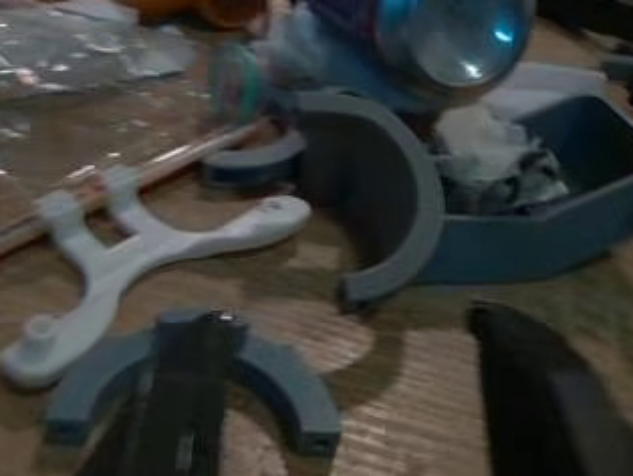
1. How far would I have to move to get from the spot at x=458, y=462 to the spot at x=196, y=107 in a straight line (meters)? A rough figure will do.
Around 0.16 meters.
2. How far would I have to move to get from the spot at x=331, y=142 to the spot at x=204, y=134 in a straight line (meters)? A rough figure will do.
Around 0.05 meters.
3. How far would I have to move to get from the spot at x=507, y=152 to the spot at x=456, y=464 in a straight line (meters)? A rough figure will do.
Around 0.09 meters.
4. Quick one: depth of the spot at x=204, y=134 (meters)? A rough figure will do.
0.29 meters, roughly.
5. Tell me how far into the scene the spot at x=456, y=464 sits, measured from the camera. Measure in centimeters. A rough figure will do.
20 centimeters, roughly.
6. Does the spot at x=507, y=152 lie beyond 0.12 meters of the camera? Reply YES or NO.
YES.
